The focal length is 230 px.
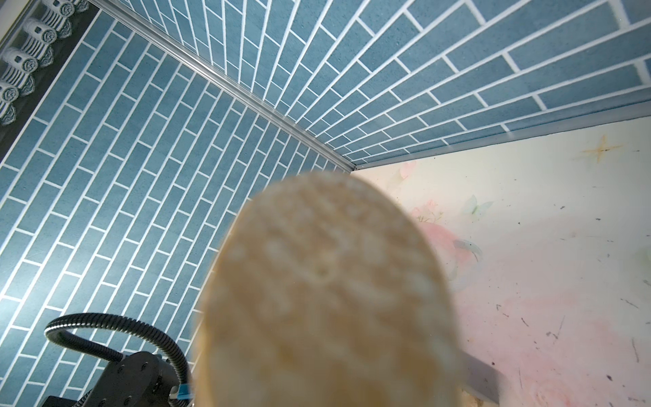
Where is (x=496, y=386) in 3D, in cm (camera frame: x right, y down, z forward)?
(19.5, 19.0, 26.5)

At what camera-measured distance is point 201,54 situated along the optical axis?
26.15 inches

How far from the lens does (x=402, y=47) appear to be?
354mm

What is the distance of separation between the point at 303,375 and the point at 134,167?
2.702ft

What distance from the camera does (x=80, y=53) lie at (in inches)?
23.84

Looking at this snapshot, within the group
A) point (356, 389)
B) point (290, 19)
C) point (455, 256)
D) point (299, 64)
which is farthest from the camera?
point (299, 64)

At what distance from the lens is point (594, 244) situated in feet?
0.81

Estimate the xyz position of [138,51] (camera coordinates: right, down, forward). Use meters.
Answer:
(-0.543, -0.425, 0.650)

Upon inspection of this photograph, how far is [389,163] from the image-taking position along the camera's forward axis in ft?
2.24

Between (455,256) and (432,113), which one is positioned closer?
(455,256)

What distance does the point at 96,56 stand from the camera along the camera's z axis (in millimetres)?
618

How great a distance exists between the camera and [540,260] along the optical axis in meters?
0.28

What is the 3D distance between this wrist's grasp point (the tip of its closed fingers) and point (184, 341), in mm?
878

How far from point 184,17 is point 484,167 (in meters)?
0.72

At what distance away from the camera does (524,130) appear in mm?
373

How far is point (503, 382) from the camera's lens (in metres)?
0.26

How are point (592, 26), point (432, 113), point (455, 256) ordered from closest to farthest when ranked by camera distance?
1. point (592, 26)
2. point (455, 256)
3. point (432, 113)

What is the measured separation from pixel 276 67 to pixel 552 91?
0.53 metres

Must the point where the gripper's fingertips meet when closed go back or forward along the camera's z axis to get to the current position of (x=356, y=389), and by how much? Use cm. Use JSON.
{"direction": "back", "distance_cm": 3.1}

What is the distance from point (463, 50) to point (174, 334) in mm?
990

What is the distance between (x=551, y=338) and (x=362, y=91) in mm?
472

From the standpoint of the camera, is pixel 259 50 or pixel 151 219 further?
pixel 151 219

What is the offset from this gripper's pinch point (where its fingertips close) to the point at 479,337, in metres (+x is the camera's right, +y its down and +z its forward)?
(0.197, 0.104, 0.205)

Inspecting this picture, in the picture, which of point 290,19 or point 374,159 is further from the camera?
point 374,159

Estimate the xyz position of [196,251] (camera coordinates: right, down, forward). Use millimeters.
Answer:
(-430, 122, 743)

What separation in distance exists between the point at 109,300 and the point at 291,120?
0.75 m

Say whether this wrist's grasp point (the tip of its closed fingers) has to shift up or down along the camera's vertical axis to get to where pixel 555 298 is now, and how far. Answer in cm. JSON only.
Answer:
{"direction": "down", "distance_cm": 4.0}
